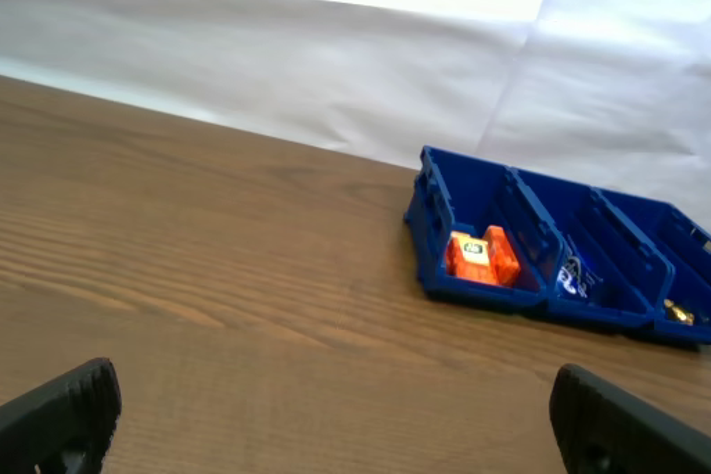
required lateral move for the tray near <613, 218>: right
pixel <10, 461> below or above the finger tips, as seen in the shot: below
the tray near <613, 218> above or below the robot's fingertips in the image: above
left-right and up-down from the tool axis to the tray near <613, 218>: right by 10.3 inches, down by 4.5 inches
